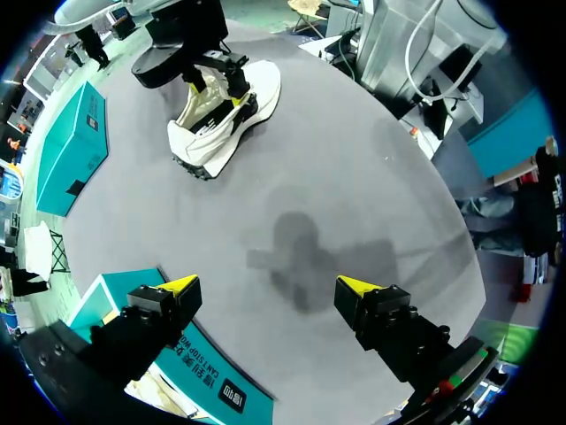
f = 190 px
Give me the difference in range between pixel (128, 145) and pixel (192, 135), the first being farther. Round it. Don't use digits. ten centimetres
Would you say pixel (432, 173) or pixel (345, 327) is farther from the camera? pixel (432, 173)
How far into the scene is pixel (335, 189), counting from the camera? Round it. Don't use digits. thirty-one centimetres
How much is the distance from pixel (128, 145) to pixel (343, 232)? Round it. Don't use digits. fifty-three centimetres
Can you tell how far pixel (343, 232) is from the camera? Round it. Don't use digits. thirty centimetres
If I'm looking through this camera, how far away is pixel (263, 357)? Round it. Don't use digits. twenty-six centimetres
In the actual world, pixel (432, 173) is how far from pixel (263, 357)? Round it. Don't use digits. fifty-two centimetres
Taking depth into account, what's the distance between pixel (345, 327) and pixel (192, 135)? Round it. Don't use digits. forty centimetres
